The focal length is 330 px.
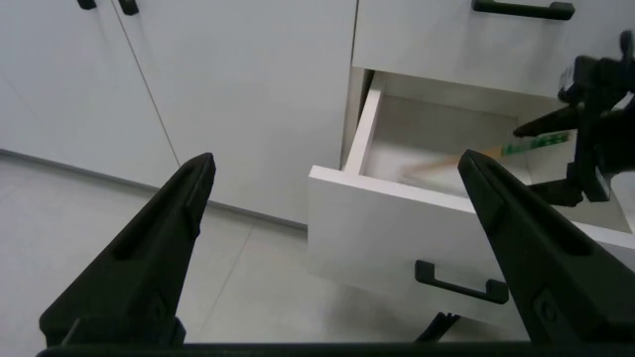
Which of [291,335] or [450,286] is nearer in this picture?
[450,286]

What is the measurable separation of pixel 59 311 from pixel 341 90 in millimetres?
481

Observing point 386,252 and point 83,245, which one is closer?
point 386,252

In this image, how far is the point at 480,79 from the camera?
441mm

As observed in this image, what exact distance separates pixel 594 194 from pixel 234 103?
513 millimetres

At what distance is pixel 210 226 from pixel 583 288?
2.871 ft

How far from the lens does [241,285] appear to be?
0.78 metres

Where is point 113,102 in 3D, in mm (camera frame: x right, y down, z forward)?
(-412, -165, 654)

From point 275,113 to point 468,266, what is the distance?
383 mm

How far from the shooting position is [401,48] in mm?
439

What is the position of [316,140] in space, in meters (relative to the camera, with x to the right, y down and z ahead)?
(-0.001, -0.079, 0.583)

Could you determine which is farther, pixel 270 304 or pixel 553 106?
pixel 270 304

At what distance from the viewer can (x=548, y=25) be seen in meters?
0.38

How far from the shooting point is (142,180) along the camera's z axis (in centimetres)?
81.6

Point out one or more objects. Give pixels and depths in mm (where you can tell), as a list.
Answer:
- chopsticks [492,153]
- drawer [397,213]: 339 mm

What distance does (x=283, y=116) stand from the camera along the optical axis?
0.57 meters

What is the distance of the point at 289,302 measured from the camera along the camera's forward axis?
2.483 ft

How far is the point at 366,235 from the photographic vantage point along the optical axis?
0.38 meters
